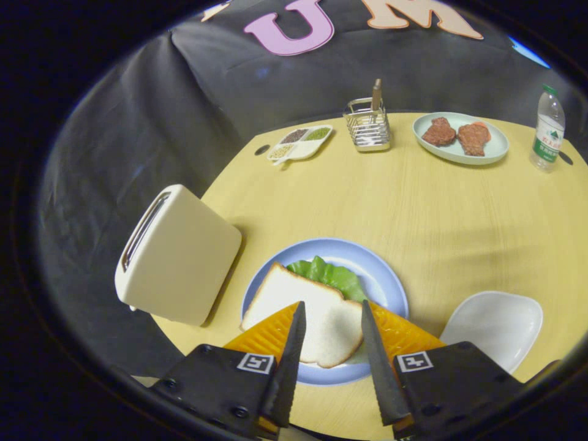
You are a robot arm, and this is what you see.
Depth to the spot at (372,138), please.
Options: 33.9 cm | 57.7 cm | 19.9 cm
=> 33.9 cm
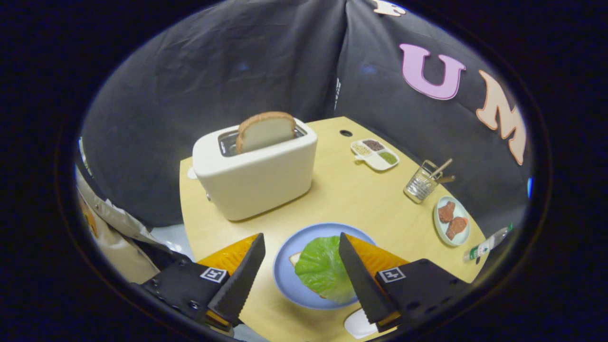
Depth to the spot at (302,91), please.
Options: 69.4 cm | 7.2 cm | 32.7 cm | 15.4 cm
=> 69.4 cm
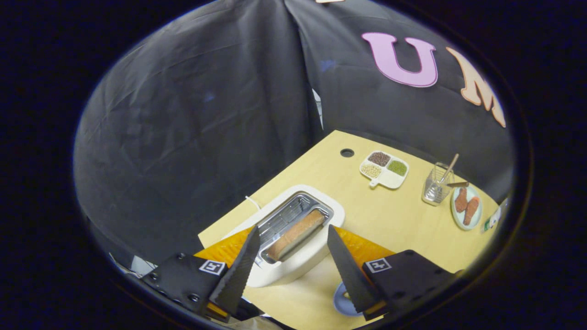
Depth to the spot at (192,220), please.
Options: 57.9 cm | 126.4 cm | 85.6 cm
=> 57.9 cm
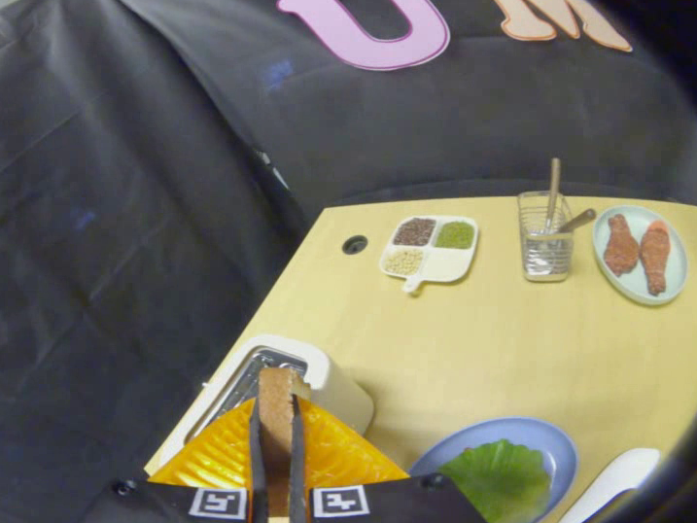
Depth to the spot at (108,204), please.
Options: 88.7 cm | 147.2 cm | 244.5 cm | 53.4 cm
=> 53.4 cm
